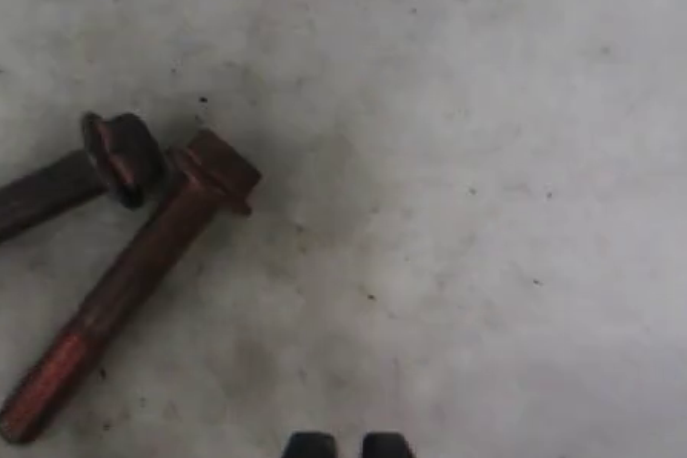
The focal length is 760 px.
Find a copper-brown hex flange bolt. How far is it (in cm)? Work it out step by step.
Position in the image: (219, 179)
Opposite edges: (11, 393), (237, 152)
Size in pixels = sqrt((237 - 11)^2 + (393 - 152)^2) = 330 px
Real size ≈ 7.2 cm
Depth = focal length * real size / size in pixels = 760 * 7.2 / 330 = 16.6 cm
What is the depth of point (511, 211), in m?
0.17
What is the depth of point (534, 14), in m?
0.18
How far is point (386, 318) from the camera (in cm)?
17.2
